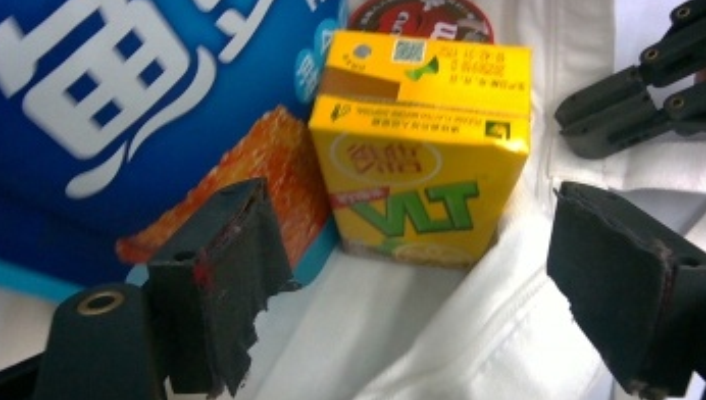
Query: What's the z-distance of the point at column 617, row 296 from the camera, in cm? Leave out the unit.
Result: 7.6
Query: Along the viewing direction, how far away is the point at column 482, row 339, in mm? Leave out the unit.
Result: 127
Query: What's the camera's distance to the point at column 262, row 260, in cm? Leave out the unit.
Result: 9.5
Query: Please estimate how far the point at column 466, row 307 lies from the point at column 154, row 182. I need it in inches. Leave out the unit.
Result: 3.7
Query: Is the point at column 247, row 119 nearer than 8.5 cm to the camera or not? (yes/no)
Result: No
